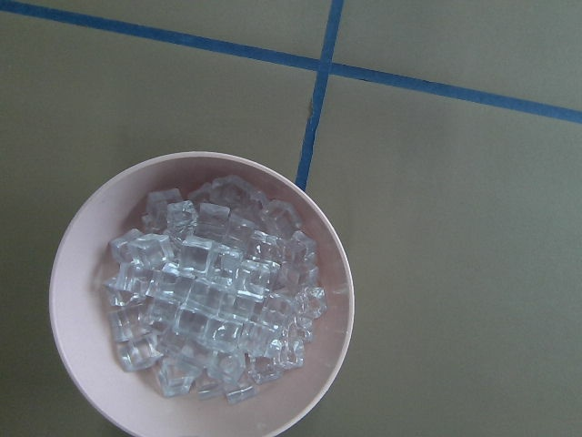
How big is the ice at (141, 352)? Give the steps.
Physical size ≈ 2.8 cm
Opposite edges: (120, 359), (155, 348)
Apparent size = sqrt((155 - 120)^2 + (359 - 348)^2) = 37 px
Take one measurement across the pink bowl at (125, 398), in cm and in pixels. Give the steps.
Physical size ≈ 20.1 cm
Opposite edges: (50, 294), (353, 294)
Apparent size = 353 - 50 = 303 px
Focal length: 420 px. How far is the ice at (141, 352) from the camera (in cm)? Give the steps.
Depth = focal length * physical size / apparent size = 420 * 2.8 / 37 = 31.8 cm
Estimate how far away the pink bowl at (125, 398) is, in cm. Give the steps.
Depth = focal length * physical size / apparent size = 420 * 20.1 / 303 = 27.9 cm
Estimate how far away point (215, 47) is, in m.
0.363
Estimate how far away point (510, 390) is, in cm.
37.6
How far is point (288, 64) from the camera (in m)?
0.363
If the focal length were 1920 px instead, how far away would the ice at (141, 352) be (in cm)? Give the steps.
Depth = focal length * physical size / apparent size = 1920 * 2.8 / 37 = 145.3 cm
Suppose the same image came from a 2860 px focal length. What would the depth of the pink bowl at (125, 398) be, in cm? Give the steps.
Depth = focal length * physical size / apparent size = 2860 * 20.1 / 303 = 189.7 cm
